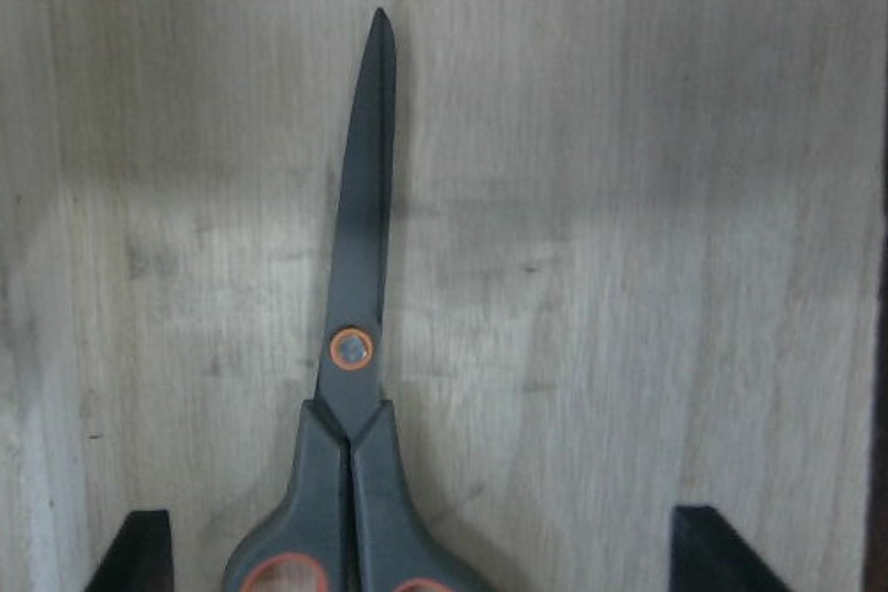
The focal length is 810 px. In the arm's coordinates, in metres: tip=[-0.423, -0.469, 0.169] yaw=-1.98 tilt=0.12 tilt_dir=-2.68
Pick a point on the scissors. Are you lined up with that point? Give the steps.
Scissors: pixel (344, 520)
Going straight down, the gripper lands at: (384, 431)
Error right in the picture ≈ -0.011 m
Error up in the picture ≈ -0.023 m
Picture right, in the arm's axes = (cos(yaw), sin(yaw)) = (cos(-1.98), sin(-1.98)) = (-0.398, -0.917)
Picture up, in the arm's axes = (-sin(yaw), cos(yaw)) = (0.917, -0.398)
Move = error right × picture right + error up × picture up = -0.011 × (-0.398, -0.917) + (-0.023) × (0.917, -0.398) = (-0.017, 0.019) m
Goal = tip + move = (-0.423, -0.469) + (-0.017, 0.019) = (-0.440, -0.450) m
Length of the move = √((-0.017)² + 0.019²) = 0.025 m
Lined up (within 0.02 m)? 0.025 ≥ 0.02, so no
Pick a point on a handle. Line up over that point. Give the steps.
Handle: pixel (404, 557)
Going straight down, the gripper lands at: (384, 431)
Error right in the picture ≈ 0.004 m
Error up in the picture ≈ -0.033 m
Picture right, in the arm's axes = (cos(yaw), sin(yaw)) = (cos(-1.98), sin(-1.98)) = (-0.398, -0.917)
Picture up, in the arm's axes = (-sin(yaw), cos(yaw)) = (0.917, -0.398)
Move = error right × picture right + error up × picture up = 0.004 × (-0.398, -0.917) + (-0.033) × (0.917, -0.398) = (-0.032, 0.009) m
Goal = tip + move = (-0.423, -0.469) + (-0.032, 0.009) = (-0.455, -0.460) m
Length of the move = √((-0.032)² + 0.009²) = 0.033 m
Lined up before moving (within 0.02 m)? 0.033 ≥ 0.02, so no
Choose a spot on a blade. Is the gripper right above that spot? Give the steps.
Blade: pixel (356, 284)
Going straight down, the gripper lands at: (384, 431)
Error right in the picture ≈ -0.006 m
Error up in the picture ≈ 0.038 m
Picture right, in the arm's axes = (cos(yaw), sin(yaw)) = (cos(-1.98), sin(-1.98)) = (-0.398, -0.917)
Picture up, in the arm's axes = (-sin(yaw), cos(yaw)) = (0.917, -0.398)
Move = error right × picture right + error up × picture up = -0.006 × (-0.398, -0.917) + 0.038 × (0.917, -0.398) = (0.037, -0.010) m
Goal = tip + move = (-0.423, -0.469) + (0.037, -0.010) = (-0.386, -0.479) m
Length of the move = √(0.037² + (-0.010)²) = 0.038 m
Lined up (within 0.02 m)? 0.038 ≥ 0.02, so no
